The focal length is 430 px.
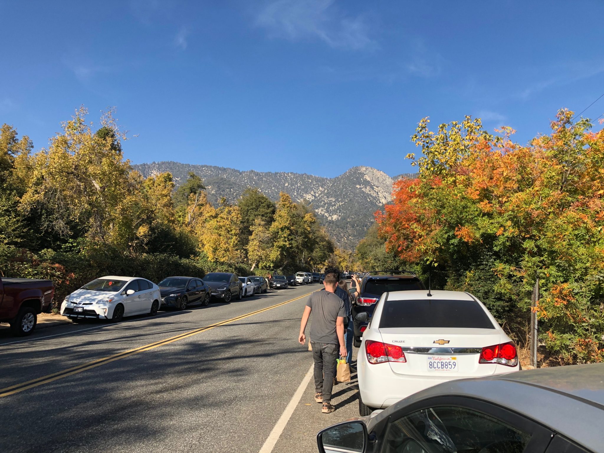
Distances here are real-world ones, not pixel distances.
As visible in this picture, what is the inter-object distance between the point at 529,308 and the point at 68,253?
1732 centimetres

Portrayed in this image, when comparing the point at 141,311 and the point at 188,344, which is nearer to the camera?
the point at 188,344

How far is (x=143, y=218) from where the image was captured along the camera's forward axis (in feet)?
93.7

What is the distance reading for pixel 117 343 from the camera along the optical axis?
34.2 feet

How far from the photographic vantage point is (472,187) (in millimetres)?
13477

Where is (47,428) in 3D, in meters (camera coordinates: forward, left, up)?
(4.78, 2.81, -2.23)

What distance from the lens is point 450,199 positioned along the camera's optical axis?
14.5 meters

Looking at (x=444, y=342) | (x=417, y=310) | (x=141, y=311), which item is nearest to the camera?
(x=444, y=342)

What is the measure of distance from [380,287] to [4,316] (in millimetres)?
9396

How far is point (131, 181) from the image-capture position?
85.4ft

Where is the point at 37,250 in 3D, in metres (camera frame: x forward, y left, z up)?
(27.58, 16.87, -1.51)

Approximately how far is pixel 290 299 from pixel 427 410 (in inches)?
1046

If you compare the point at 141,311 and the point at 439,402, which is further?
the point at 141,311

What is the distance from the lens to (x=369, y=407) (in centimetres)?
554

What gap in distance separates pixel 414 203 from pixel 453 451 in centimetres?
1680

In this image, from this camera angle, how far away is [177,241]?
4612cm

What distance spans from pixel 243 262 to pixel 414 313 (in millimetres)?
53694

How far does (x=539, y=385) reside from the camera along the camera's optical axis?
161 centimetres

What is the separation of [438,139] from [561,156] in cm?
987

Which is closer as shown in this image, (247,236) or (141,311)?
(141,311)

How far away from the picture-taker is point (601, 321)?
673 centimetres

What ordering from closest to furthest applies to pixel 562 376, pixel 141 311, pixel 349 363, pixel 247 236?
pixel 562 376, pixel 349 363, pixel 141 311, pixel 247 236

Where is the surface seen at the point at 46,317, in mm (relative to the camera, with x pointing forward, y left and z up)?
(15312, 9044, -3216)
